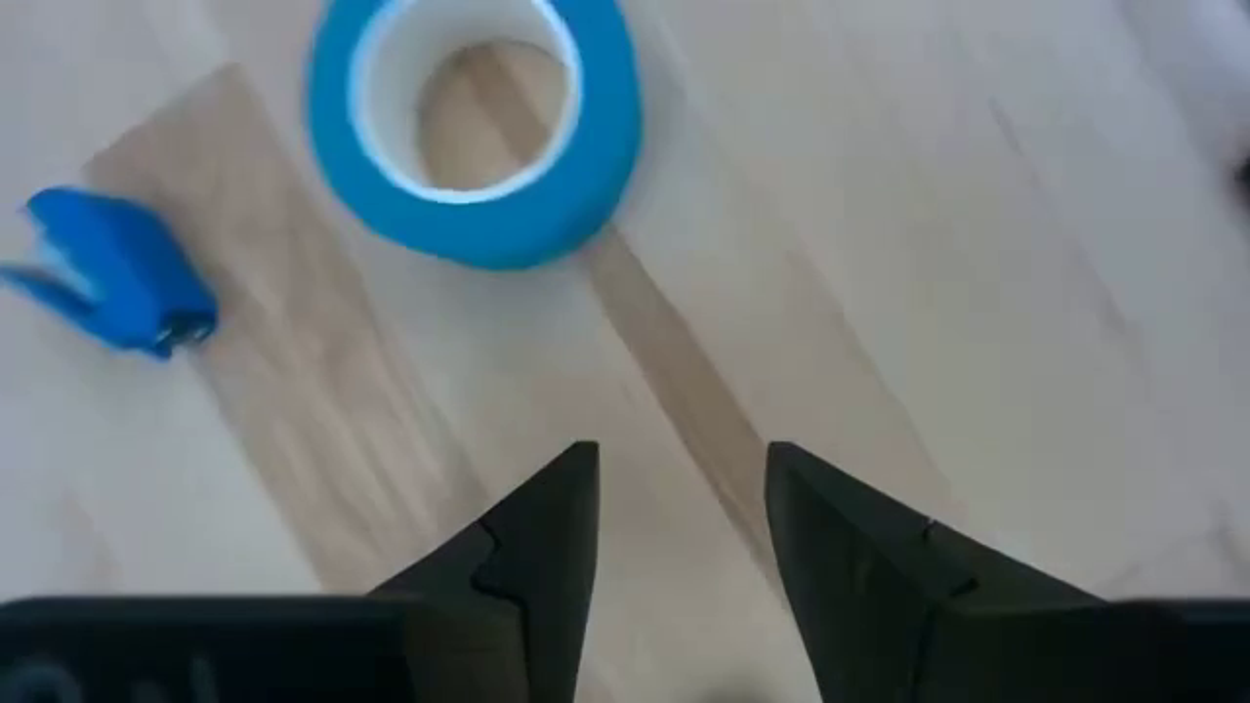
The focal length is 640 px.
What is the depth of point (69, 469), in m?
0.15
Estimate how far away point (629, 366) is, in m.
0.14
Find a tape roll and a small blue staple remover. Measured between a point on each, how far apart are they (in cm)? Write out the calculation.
Tape roll: at (504, 225), depth ≈ 11.4 cm
Small blue staple remover: at (120, 284), depth ≈ 12.9 cm
Difference across the image ≈ 8.3 cm
Depth difference = 12.9 - 11.4 = 1.5 cm
Distance = sqrt(difference across the image^2 + depth difference^2) = sqrt(8.3^2 + 1.5^2) = 8.4 cm
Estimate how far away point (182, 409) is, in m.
0.15
